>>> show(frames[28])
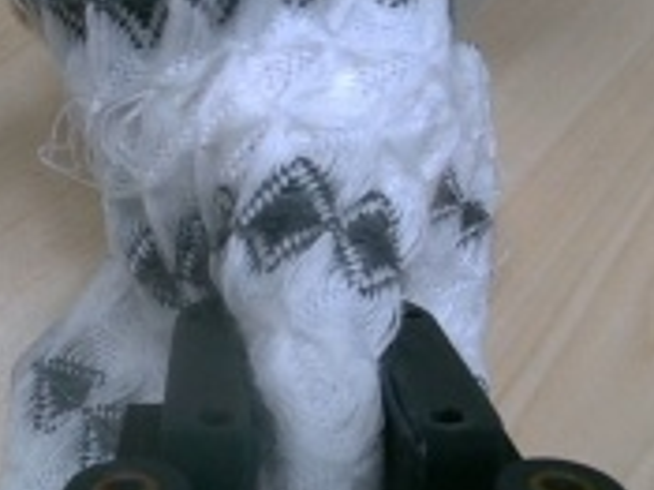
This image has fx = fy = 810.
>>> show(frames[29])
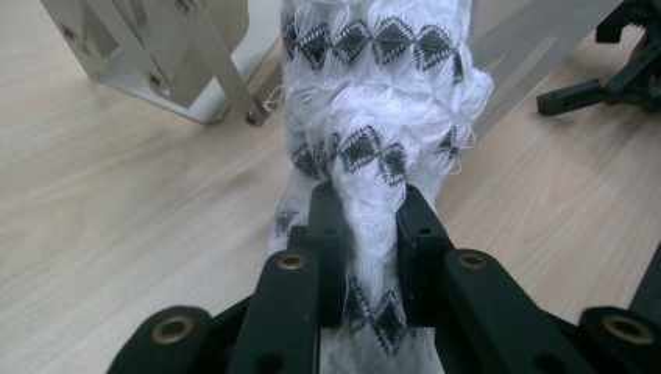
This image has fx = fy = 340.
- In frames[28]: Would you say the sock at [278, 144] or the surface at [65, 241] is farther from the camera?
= surface at [65, 241]
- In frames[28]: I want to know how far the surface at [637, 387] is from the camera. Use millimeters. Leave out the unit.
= 154
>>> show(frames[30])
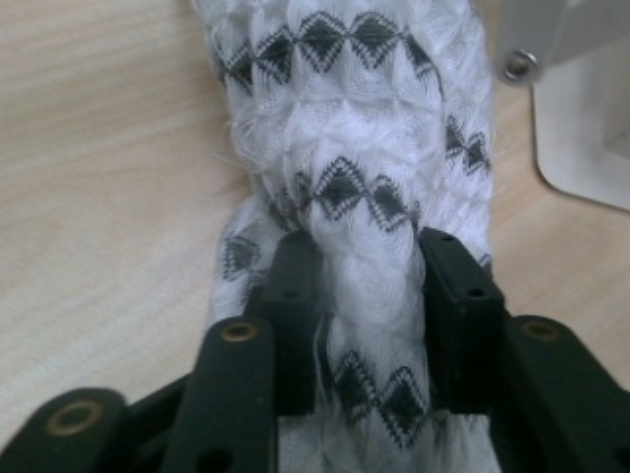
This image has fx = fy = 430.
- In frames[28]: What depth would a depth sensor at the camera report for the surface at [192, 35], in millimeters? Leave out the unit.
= 91
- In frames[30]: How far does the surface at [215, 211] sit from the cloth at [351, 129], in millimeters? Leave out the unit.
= 50
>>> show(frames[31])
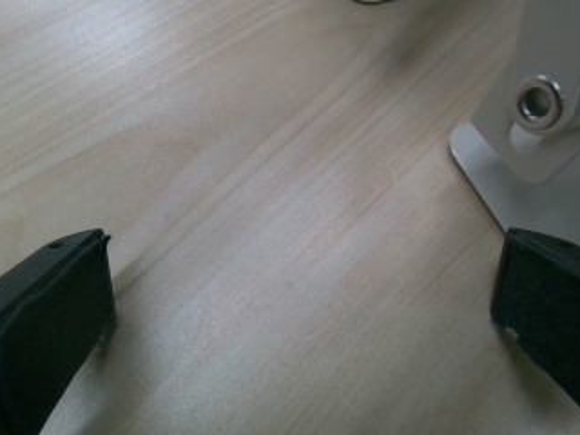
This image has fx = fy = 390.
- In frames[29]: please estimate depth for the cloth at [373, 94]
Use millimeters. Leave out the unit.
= 89
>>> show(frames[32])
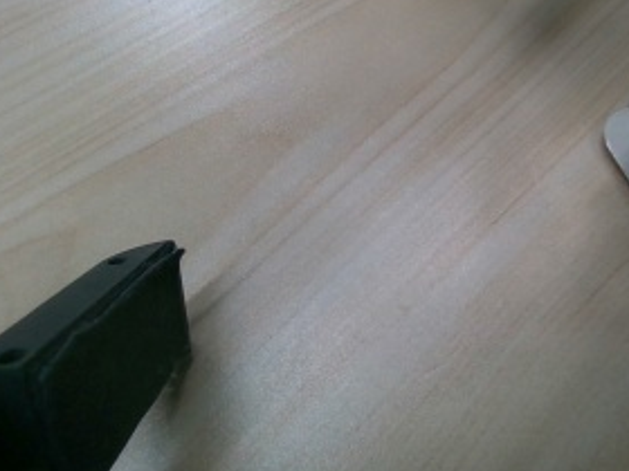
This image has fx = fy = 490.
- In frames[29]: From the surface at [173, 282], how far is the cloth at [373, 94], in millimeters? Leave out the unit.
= 139
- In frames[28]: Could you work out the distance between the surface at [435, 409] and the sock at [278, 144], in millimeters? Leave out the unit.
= 32
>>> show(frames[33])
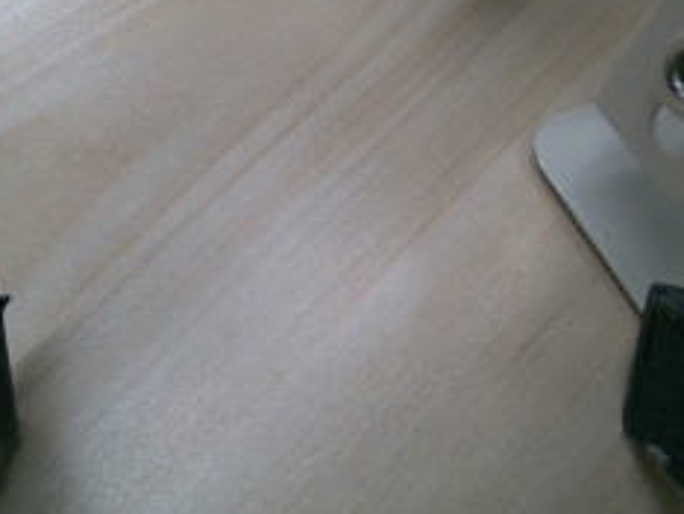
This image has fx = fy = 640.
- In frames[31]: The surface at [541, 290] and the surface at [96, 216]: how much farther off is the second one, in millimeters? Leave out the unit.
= 30
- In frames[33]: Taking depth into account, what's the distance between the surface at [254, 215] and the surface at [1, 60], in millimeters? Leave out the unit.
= 65
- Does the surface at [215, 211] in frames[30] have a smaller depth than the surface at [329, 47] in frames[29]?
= No
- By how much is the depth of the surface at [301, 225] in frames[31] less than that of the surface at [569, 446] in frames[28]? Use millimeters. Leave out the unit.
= 33
